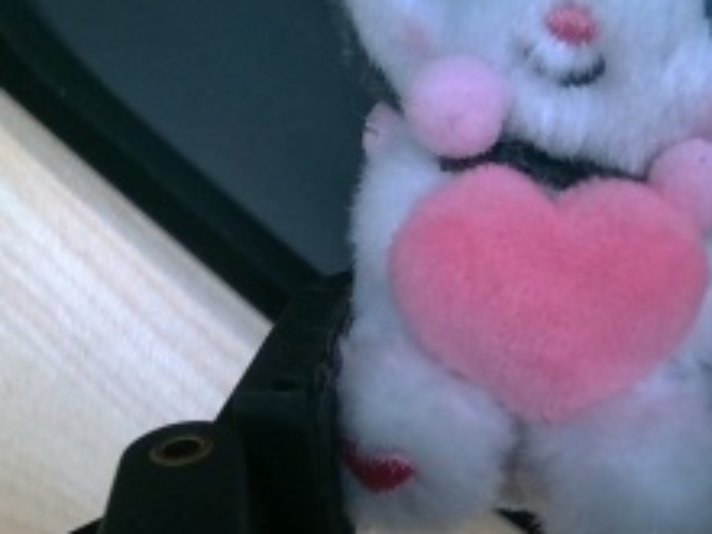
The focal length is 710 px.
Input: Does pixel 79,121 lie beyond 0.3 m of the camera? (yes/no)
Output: no
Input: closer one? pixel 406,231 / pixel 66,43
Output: Closer: pixel 406,231
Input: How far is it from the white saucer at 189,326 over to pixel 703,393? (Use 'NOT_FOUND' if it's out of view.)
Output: NOT_FOUND
